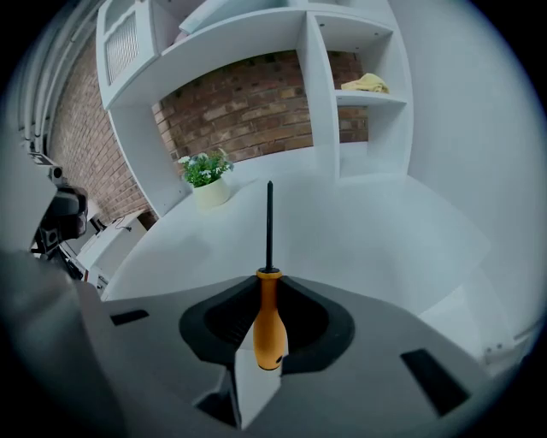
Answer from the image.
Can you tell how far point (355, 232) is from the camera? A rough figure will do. 8 in.
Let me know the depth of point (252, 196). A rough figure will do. 16 in.
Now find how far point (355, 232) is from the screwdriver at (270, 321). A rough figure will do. 8 in.
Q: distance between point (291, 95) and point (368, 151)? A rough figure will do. 17 in.
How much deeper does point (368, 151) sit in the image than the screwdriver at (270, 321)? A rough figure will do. 15 in.
